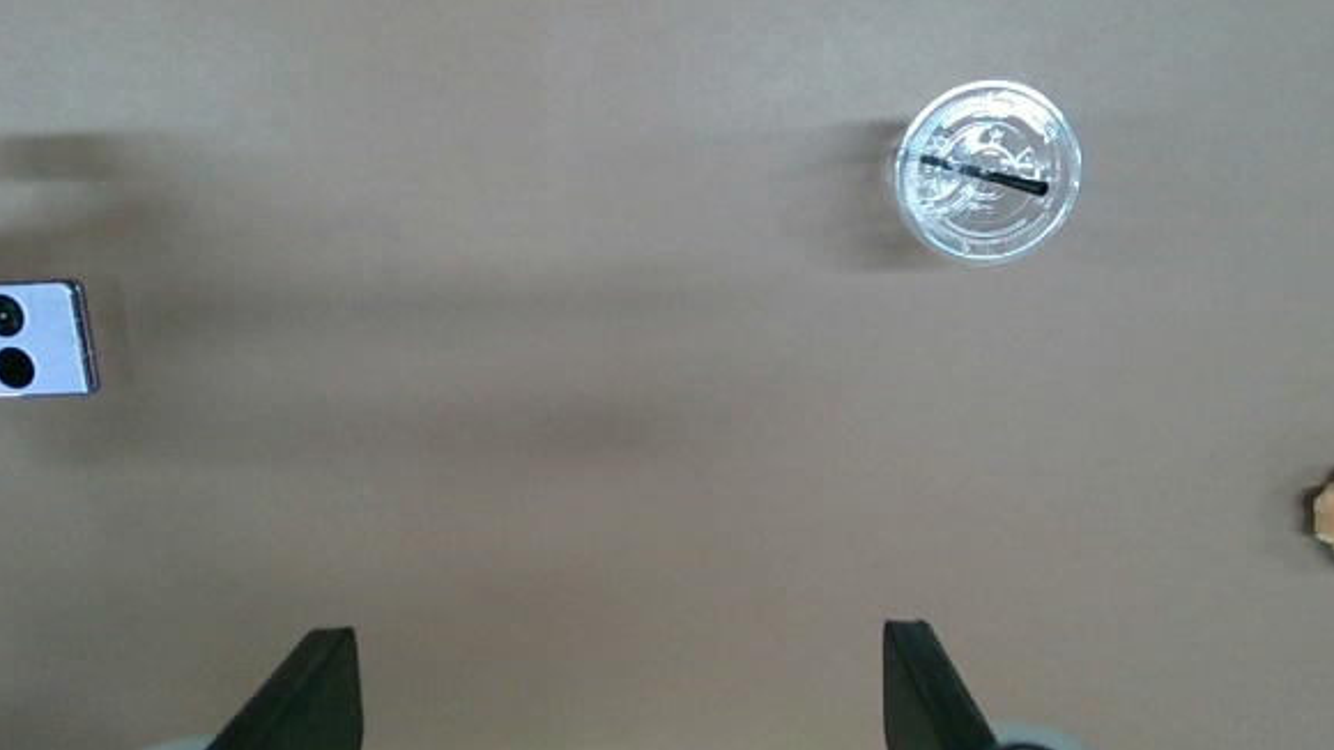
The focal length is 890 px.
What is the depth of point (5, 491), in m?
0.700
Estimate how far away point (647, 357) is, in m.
0.648
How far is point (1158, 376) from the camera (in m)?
0.627
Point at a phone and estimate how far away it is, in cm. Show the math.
Position in the image: (35, 323)
Edges: (28, 282), (44, 393)
Span in the image = √((44 - 28)² + (393 - 282)²) = 112 px
Actual span ≈ 8.4 cm
Depth = focal length × actual span / span in the image = 890 × 8.4 / 112 = 66.8 cm
